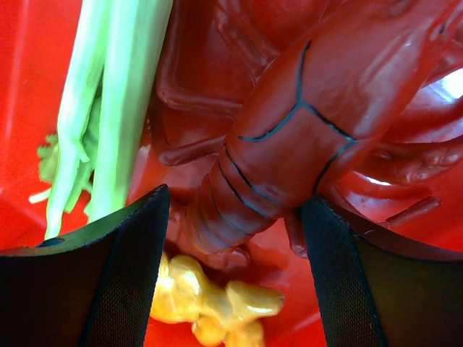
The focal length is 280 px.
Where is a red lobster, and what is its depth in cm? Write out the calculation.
Location: (309, 123)
Opposite edges: (270, 66), (356, 166)
Apparent size = √((356 - 270)² + (166 - 66)²) = 132 px
Actual size ≈ 4.8 cm
Distance = focal length · actual size / apparent size = 280 · 4.8 / 132 = 10.2 cm
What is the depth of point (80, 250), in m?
0.07
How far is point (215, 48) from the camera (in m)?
0.14
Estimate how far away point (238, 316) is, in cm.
17.8
